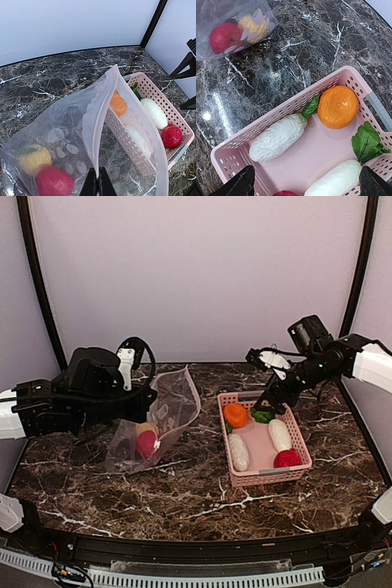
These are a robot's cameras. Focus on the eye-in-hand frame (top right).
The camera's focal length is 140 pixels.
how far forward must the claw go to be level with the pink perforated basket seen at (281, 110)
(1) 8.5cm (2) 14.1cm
(2) 14.1cm
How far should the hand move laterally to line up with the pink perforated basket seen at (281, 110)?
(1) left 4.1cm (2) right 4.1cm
(1) left 4.1cm
